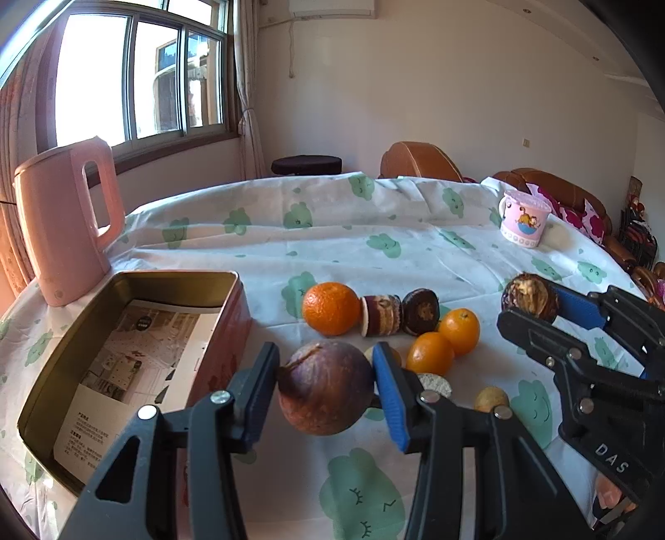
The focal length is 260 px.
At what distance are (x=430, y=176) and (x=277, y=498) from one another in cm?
138.3

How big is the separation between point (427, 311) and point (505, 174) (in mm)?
2677

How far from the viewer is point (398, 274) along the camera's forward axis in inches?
10.86

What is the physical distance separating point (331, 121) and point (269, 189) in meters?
2.191

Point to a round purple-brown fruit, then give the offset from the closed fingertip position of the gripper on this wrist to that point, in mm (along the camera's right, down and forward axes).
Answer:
[325,386], offset (0, 7, -33)

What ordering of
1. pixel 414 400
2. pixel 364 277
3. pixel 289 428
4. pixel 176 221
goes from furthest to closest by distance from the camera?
1. pixel 176 221
2. pixel 364 277
3. pixel 289 428
4. pixel 414 400

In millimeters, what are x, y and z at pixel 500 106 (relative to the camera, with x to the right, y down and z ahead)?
(1779, -1804, 1632)

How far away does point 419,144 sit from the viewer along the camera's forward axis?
1.318 metres

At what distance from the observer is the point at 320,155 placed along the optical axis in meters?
2.114

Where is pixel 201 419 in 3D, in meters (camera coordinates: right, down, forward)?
(-0.037, 0.041, 0.063)

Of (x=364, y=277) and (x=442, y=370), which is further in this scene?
(x=364, y=277)

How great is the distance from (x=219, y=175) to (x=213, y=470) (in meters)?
2.138

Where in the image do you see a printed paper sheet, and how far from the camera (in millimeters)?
(133,357), 170 millimeters

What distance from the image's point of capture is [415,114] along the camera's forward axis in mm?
1900

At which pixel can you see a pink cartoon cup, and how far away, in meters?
(525, 222), 0.336 meters

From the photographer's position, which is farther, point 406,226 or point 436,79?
point 436,79

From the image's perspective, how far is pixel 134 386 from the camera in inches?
5.83

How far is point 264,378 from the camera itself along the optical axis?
9.2 cm

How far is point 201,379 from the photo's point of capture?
0.389ft

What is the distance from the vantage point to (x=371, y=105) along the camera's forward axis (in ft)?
6.298

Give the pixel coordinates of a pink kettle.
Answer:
(62, 224)
